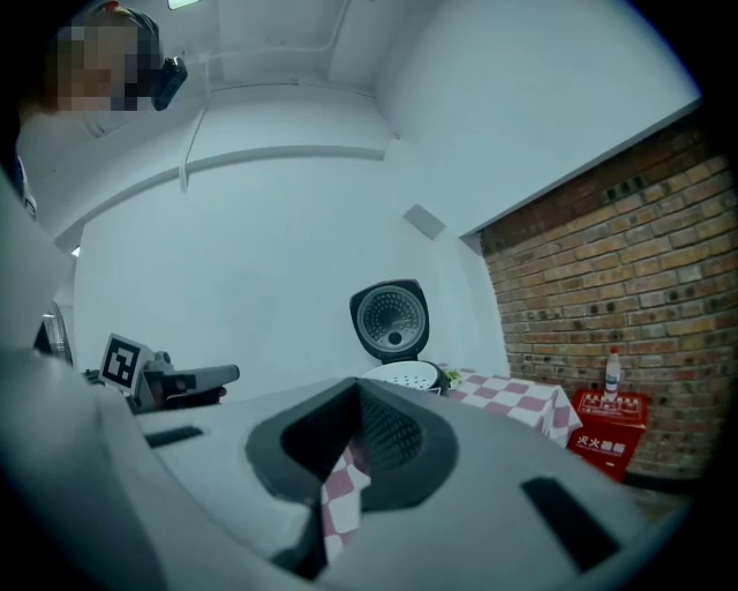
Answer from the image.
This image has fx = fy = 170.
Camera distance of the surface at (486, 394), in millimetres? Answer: ~493 millimetres.
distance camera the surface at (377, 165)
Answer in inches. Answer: ~39.5 inches.
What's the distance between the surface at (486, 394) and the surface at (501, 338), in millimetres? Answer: ~522 millimetres.
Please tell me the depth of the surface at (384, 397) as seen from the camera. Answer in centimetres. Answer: ~8.3 centimetres.
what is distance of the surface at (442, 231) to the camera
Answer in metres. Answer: ~0.912 metres.
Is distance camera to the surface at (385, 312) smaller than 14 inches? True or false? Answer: False.
